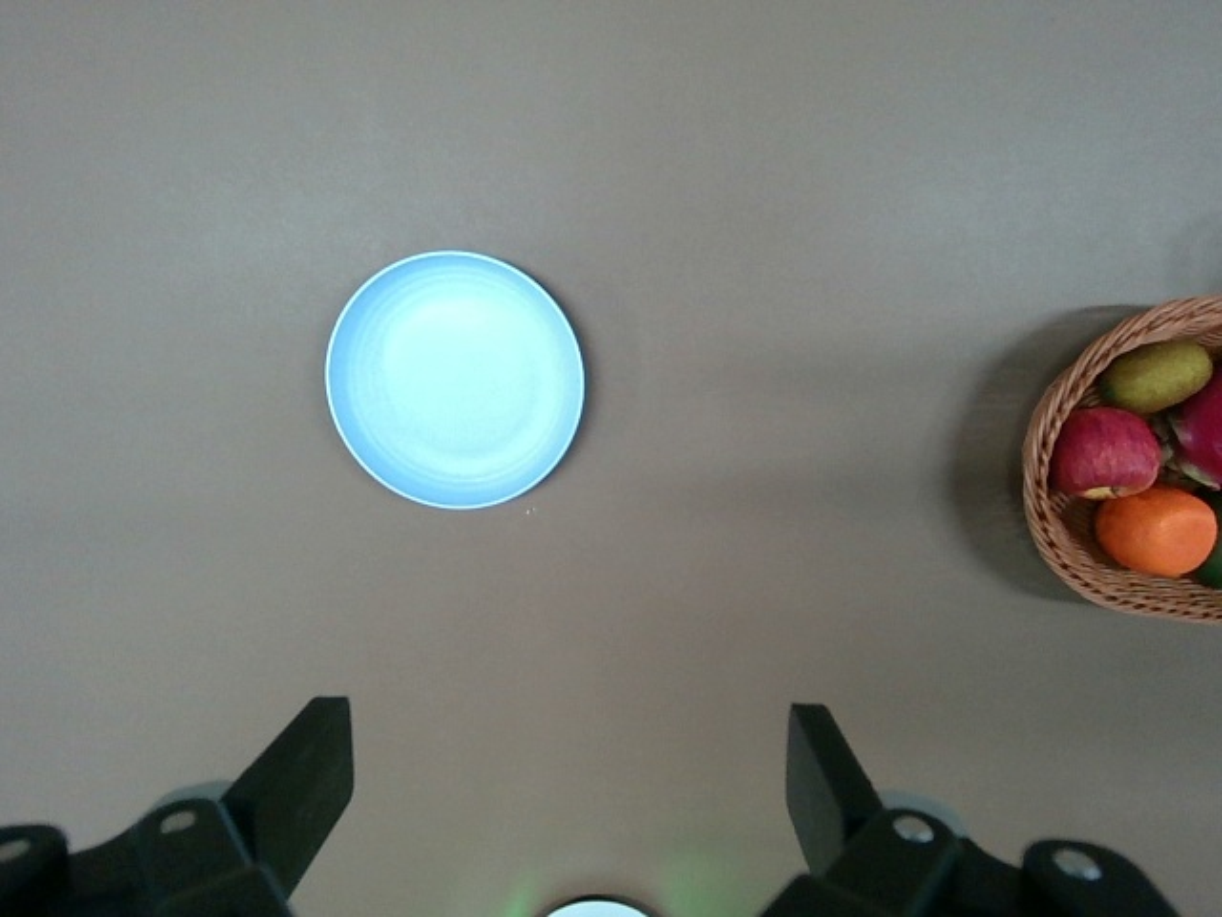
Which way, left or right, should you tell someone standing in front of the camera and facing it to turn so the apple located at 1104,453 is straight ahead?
left
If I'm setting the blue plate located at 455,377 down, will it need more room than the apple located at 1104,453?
yes
